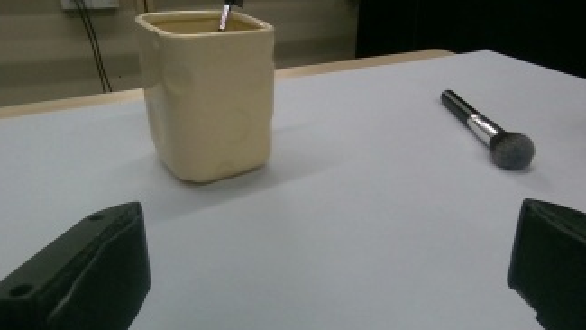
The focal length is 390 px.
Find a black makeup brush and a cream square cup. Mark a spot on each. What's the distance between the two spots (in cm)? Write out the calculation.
Black makeup brush: pixel (511, 146), depth ~ 33.4 cm
Cream square cup: pixel (206, 65), depth ~ 24.5 cm
Difference in the image plane ~ 24.5 cm
Depth difference = 33.4 - 24.5 = 8.9 cm
Total distance = sqrt(difference in the image plane**2 + depth difference**2) = sqrt(24.5**2 + 8.9**2) = 26.1 cm
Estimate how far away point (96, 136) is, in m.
0.36
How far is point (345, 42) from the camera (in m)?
1.95
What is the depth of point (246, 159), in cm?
30.1
